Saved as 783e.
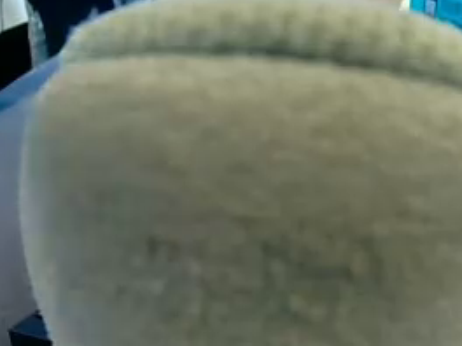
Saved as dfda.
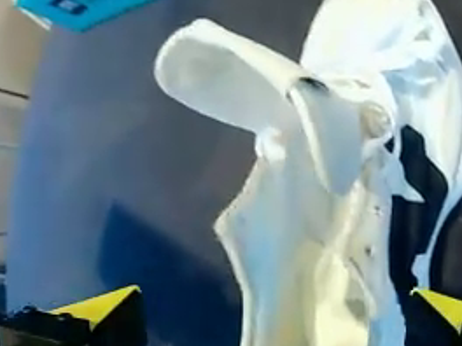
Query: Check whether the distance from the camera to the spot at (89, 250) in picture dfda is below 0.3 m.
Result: no
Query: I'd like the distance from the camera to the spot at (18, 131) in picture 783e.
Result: 0.32 m
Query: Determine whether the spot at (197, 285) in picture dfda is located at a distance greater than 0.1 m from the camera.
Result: yes
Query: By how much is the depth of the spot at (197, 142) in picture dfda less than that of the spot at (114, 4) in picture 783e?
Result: 1.57 m
